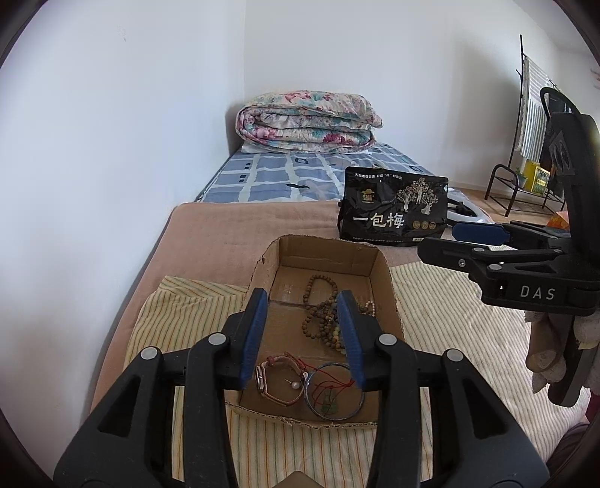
Depth to point [329, 293], please. Tell me briefly.
Answer: Estimated at 13.3 inches.
Which is farther from the spot the photo was taken from, point [335, 103] or point [156, 324]? Answer in a sentence.
Answer: Point [335, 103], it's more distant.
What's the depth to point [329, 257]? Answer in a sentence.
Answer: I'd estimate 14.5 inches.
Estimate how far point [259, 230] lies from point [335, 103] in the physical scene. Tell me briefly.
Answer: Around 32.9 inches, point to point.
Camera distance of point [148, 314]? Tell me briefly.
Answer: Maybe 11.0 inches.
How far is point [148, 314] located from point [329, 293]? Tell me briefly.
Answer: Estimated: 11.1 inches.
Quick one: how much further out is point [259, 230] than point [257, 301]? Tell me briefly.
Answer: Around 15.2 inches, I think.
